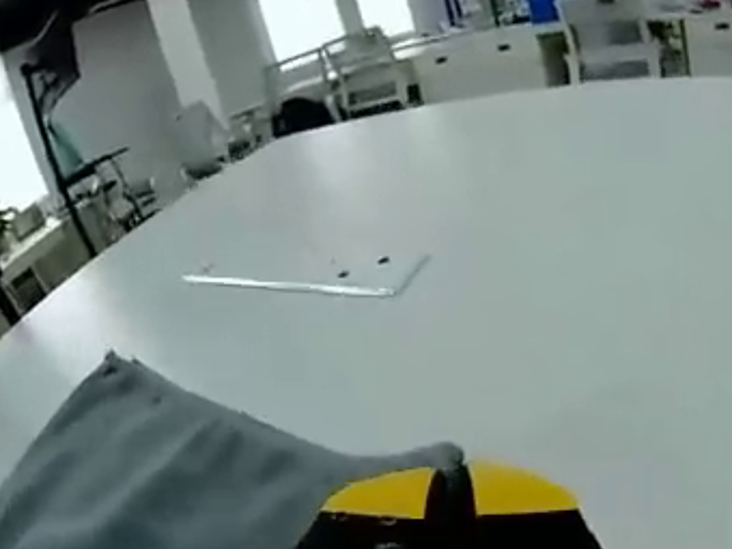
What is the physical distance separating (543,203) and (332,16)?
6323 mm

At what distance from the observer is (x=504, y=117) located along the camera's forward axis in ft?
2.06

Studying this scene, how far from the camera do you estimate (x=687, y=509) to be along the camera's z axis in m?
0.12

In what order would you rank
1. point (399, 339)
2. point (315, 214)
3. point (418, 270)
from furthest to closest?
1. point (315, 214)
2. point (418, 270)
3. point (399, 339)

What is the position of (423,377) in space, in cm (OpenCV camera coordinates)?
(3.0, 5.5, 23.8)

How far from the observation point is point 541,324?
0.24 meters

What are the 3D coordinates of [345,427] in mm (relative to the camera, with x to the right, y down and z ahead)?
(-12, 78, 225)

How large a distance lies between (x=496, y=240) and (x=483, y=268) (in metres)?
0.04

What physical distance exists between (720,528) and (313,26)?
630.2 cm

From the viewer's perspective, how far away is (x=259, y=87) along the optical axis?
4.34 metres

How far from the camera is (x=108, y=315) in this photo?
494 millimetres

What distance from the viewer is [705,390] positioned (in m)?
0.15

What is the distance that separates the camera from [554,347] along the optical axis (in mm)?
219

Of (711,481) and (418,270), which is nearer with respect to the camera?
(711,481)

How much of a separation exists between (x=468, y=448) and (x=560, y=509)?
0.11m

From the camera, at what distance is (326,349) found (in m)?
0.29

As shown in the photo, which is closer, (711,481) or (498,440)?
(711,481)

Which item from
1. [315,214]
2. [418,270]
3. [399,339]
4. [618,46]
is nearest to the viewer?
[399,339]

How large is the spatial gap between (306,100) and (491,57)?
1.10m

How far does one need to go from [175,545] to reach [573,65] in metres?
2.56

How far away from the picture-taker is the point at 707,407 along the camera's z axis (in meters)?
0.15

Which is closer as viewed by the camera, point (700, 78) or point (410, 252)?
point (410, 252)

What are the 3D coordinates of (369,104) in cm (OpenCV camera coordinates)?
(0.0, -109.1, 280.6)
